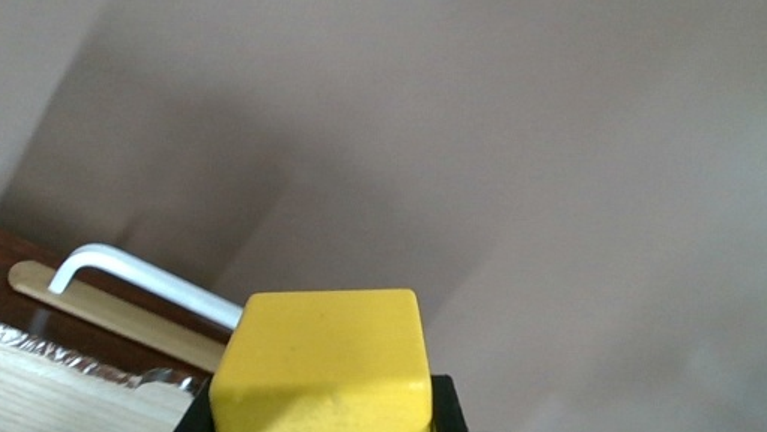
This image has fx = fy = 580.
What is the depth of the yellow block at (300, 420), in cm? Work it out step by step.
Physical span ≈ 4.6 cm
Endpoints: (214, 420), (430, 420)
Span in pixels = 430 - 214 = 216 px
Distance from the camera = focal length × physical span / span in pixels = 580 × 4.6 / 216 = 12.4 cm
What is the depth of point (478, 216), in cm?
48.2
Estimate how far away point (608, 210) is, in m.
0.497
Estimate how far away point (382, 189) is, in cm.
46.1
